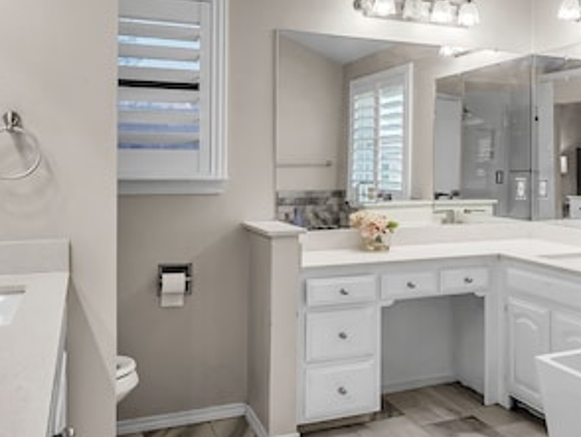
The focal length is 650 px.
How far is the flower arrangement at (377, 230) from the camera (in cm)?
355.9
